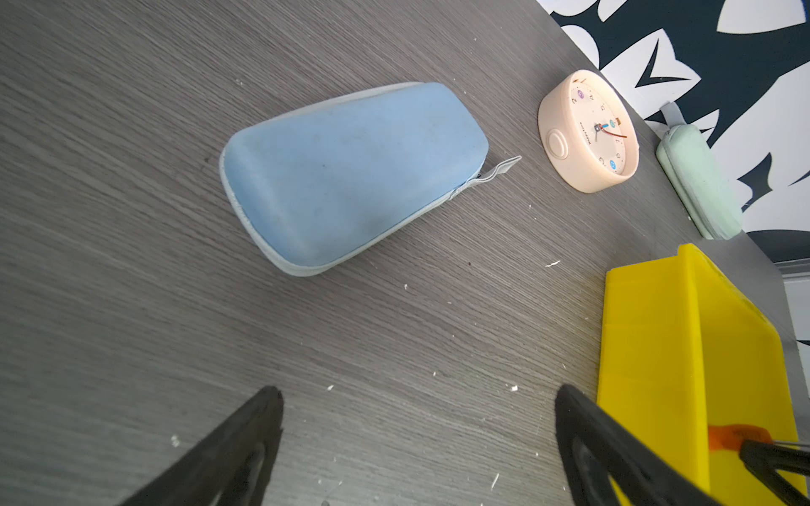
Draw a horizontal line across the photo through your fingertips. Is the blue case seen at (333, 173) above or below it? above
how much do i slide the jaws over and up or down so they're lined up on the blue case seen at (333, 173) 37 millimetres to the left, then 54 millimetres up
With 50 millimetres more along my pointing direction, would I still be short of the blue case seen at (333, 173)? yes
